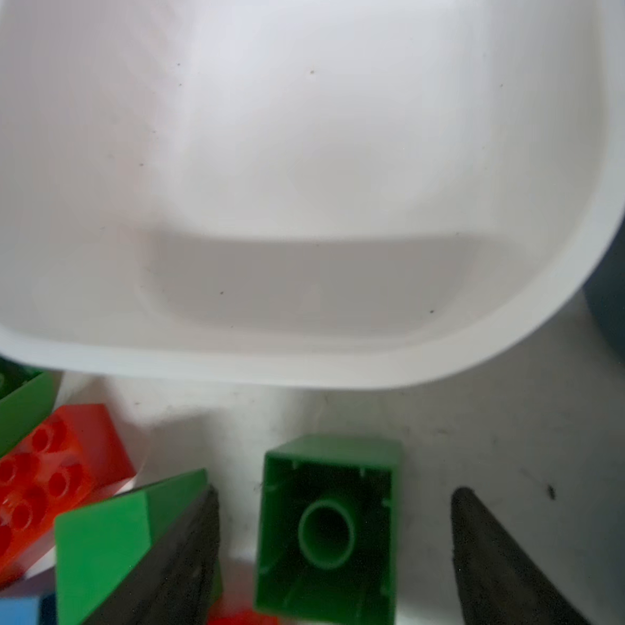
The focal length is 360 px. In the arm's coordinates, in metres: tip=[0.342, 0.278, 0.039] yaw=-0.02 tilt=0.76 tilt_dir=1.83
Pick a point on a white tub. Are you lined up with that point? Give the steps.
White tub: pixel (275, 186)
Spot straight below the gripper: (331, 505)
Error right in the image ≈ -0.028 m
Error up in the image ≈ 0.104 m
Image right, in the arm's axes = (cos(yaw), sin(yaw)) = (cos(-0.02), sin(-0.02)) = (1.000, -0.020)
Image up, in the arm's axes = (-sin(yaw), cos(yaw)) = (0.020, 1.000)
Move = error right · image right + error up · image up = -0.028 · (1.000, -0.020) + 0.104 · (0.020, 1.000) = (-0.026, 0.105) m
Goal = tip + move = (0.342, 0.278) + (-0.026, 0.105) = (0.316, 0.383) m
Distance to move = √((-0.026)² + 0.105²) = 0.108 m
Lined up (within 0.02 m)? 0.108 ≥ 0.02, so no
